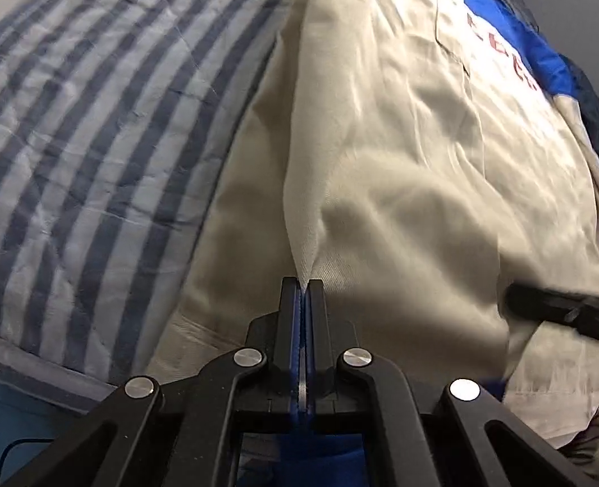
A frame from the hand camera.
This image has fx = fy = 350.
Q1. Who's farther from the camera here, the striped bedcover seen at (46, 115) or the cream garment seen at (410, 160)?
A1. The farther one is the cream garment.

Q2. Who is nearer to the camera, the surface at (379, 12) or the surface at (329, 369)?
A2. I'd say the surface at (329, 369).

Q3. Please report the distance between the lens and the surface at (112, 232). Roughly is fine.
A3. 138 mm.

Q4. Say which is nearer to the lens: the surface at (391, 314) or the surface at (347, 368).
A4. The surface at (347, 368), I think.

